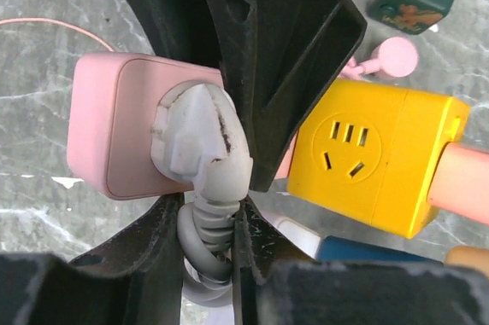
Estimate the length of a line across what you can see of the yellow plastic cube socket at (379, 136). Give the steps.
Actual size ≈ 5.7 cm
Edges: (353, 217), (395, 87)
Apparent size = √((395 - 353)² + (217 - 87)²) = 137 px
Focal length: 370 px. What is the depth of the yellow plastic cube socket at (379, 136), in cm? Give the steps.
Depth = focal length × actual size / apparent size = 370 × 5.7 / 137 = 15.4 cm
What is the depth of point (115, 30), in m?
0.36
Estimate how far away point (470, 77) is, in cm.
35.9
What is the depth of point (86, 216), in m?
0.35
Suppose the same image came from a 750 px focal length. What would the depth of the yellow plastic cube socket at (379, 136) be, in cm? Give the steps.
Depth = focal length × actual size / apparent size = 750 × 5.7 / 137 = 31.2 cm
